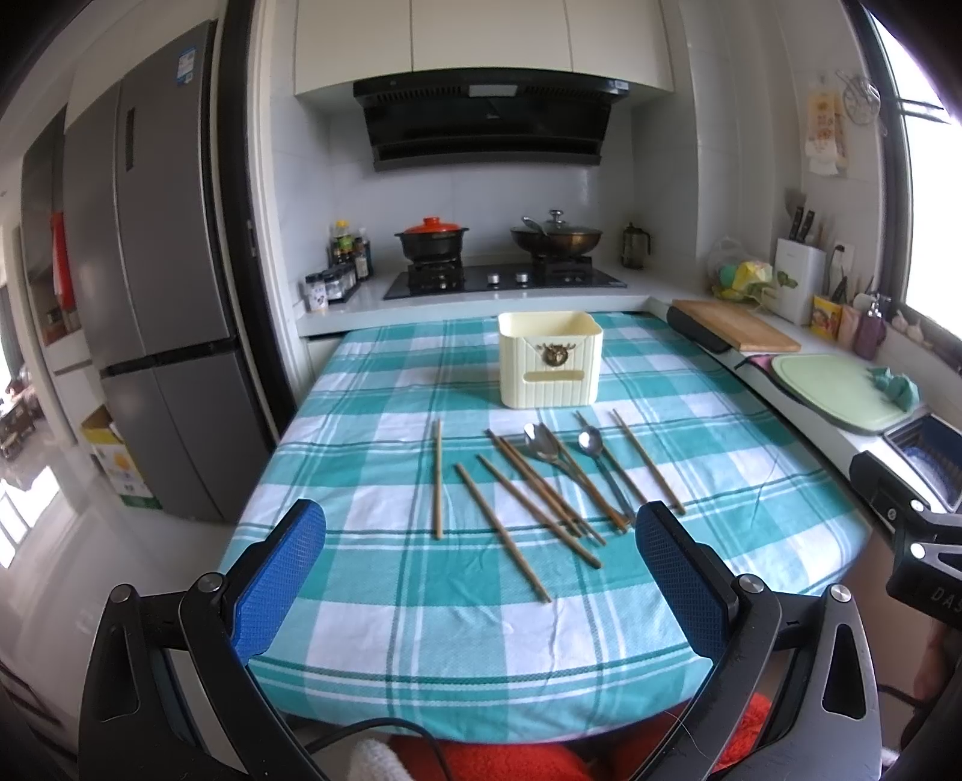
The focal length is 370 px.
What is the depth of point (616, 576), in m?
0.32
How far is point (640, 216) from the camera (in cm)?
133.3
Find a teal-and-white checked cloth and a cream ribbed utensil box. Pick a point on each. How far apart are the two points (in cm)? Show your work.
Teal-and-white checked cloth: at (402, 622), depth ≈ 29.3 cm
Cream ribbed utensil box: at (549, 354), depth ≈ 55.7 cm
Difference in the image plane ≈ 32.6 cm
Depth difference = 55.7 − 29.3 = 26.4 cm
Distance = √(difference in the image plane² + depth difference²) = √(32.6² + 26.4²) = 41.9 cm
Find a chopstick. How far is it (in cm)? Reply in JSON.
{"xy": [486, 508], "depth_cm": 41.8}
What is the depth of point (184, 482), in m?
1.15
